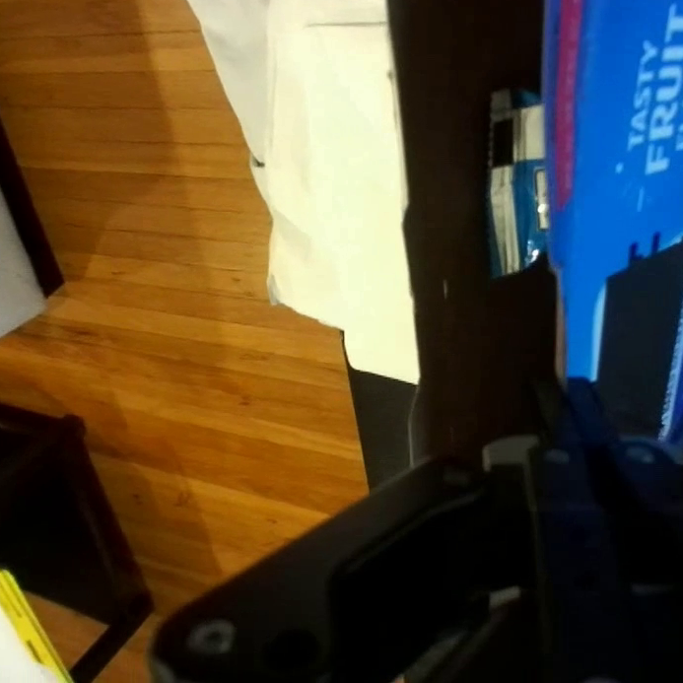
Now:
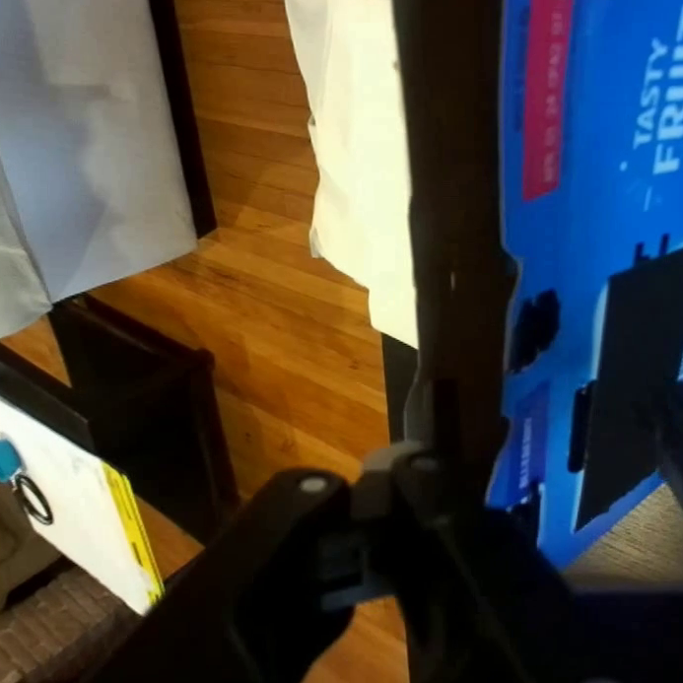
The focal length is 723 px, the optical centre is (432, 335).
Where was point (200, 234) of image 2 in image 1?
[47, 292]
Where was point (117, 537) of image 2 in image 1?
[7, 639]
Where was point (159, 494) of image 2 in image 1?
[46, 580]
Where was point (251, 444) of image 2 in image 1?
[142, 506]
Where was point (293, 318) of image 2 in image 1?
[168, 365]
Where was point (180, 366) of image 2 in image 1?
[47, 438]
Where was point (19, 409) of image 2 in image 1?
out of view
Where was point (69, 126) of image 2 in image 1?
out of view
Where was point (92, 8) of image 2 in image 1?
out of view
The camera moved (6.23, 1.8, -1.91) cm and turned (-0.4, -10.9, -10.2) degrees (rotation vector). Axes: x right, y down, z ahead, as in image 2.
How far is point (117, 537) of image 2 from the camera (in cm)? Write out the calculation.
Match in image 1: (7, 639)
Lens distortion: small
Corrected for the turn = (7, 639) rotated by (0.4, 10.9, 10.2) degrees = (135, 545)
Parallax in x = 135 − 117 = 18 px
Pixels from centre = 135 − 432 = -297 px
Depth = (focal length × move right − pixels from centre × move ahead) ÷ parallax = (723 × 6.23 − (-297) × (-1.91)) ÷ 18 = (4504.29 − 567.27) ÷ 18 = 3937.02 ÷ 18 = 218.7 cm
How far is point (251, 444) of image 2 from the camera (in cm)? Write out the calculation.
Match in image 1: (142, 506)
Lens distortion: small
Corrected for the turn = (142, 506) rotated by (0.4, 10.9, 10.2) degrees = (269, 452)
Parallax in x = 269 − 251 = 18 px
Pixels from centre = 269 − 432 = -163 px
Depth = (focal length × move right − pixels from centre × move ahead) ÷ parallax = (723 × 6.23 − (-163) × (-1.91)) ÷ 18 = (4504.29 − 311.33) ÷ 18 = 4192.96 ÷ 18 = 232.9 cm
